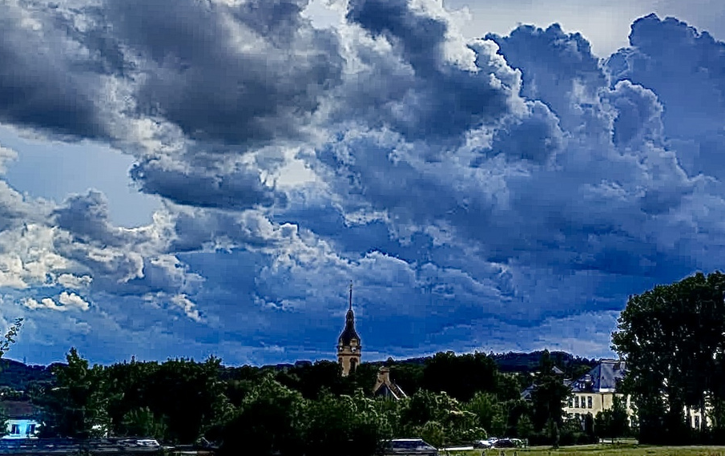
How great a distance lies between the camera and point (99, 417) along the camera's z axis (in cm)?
8194

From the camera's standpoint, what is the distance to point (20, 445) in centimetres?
6919

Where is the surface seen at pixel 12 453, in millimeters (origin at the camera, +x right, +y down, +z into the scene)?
(-22308, 14288, 62490)

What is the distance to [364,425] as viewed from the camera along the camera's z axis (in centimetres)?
6946

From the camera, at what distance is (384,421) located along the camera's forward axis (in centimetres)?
7186

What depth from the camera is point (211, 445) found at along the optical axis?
74.8 meters

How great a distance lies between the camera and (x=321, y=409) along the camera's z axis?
70.2 m

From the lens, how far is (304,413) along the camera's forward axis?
70.4m

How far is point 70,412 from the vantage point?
82.1 metres

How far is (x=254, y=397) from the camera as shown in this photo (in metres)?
71.5

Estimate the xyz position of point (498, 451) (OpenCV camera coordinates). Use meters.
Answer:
(11.34, 18.40, 79.07)
